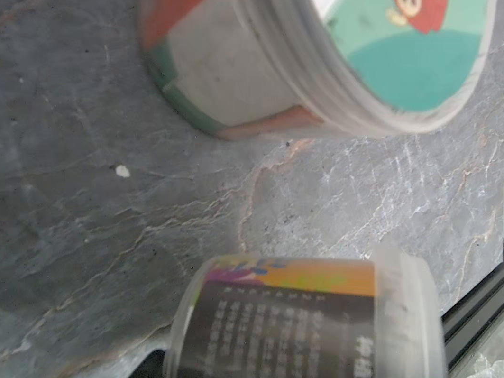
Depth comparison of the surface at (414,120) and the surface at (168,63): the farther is the surface at (168,63).
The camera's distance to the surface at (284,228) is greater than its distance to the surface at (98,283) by 1.6 inches.
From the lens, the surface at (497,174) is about 11.7 inches away.
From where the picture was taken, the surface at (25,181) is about 4.2 inches away.
